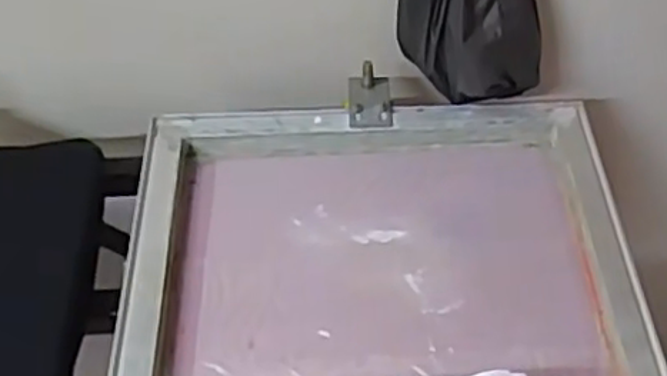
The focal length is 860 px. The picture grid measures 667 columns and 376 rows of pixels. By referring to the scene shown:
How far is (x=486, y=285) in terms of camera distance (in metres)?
0.82

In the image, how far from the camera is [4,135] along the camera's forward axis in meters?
1.13

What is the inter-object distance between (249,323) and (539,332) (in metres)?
0.26

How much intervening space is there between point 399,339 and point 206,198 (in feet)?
0.84

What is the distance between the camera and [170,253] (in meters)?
0.84

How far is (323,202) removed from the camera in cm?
88.4

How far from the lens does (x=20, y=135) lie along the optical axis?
1131mm

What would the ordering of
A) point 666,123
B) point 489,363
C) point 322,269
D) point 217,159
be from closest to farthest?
point 489,363, point 322,269, point 217,159, point 666,123

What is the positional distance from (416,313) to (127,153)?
391mm

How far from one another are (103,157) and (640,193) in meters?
0.87

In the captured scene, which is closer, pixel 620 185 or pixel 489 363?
pixel 489 363

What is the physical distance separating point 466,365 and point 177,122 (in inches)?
16.15

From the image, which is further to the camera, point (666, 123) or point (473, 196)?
point (666, 123)

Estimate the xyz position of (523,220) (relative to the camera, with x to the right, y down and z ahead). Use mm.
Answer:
(193, 33, 862)

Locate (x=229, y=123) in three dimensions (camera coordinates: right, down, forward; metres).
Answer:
(-0.107, -0.067, 0.938)

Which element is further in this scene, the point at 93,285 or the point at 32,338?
the point at 93,285

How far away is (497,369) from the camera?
2.426 feet

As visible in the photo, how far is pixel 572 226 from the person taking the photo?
2.768 ft

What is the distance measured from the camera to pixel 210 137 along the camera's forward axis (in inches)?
36.68

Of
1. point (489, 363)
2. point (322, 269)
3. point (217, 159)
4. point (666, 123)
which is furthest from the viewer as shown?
point (666, 123)

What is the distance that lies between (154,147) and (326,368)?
310 millimetres

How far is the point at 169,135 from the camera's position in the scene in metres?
0.93

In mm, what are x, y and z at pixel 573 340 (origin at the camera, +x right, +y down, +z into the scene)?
(218, 139, 762)
